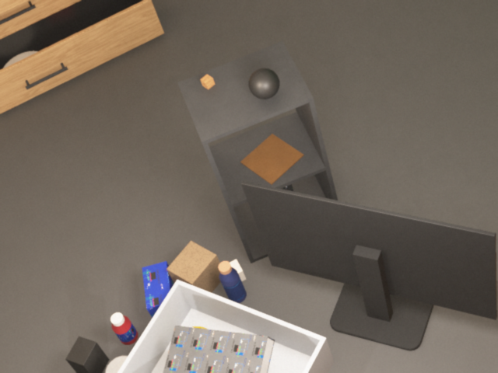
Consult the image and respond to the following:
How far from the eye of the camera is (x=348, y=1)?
282.7cm

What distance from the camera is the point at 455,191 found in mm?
2324

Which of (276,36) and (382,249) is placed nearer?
(382,249)

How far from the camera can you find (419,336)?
2096mm

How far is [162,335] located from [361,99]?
0.88 m

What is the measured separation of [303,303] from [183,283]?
29.5cm

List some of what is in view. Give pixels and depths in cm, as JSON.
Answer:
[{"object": "box", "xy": [87, 357], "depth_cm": 215.7}]

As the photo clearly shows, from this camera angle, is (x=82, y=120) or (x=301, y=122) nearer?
(x=301, y=122)

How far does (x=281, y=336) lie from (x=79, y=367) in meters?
0.48

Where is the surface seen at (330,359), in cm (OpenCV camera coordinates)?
(18.4, 39.2, 208.7)

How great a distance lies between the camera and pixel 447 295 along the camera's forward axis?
198.6 centimetres

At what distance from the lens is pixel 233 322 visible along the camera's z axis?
87.05 inches

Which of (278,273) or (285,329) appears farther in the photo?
(278,273)

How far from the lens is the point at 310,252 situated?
207.2 cm

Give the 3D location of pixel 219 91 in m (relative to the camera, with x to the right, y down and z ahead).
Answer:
(-0.064, -0.210, 2.029)

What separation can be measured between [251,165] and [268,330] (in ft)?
1.28

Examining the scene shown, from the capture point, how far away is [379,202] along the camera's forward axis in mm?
2355

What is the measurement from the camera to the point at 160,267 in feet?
7.50
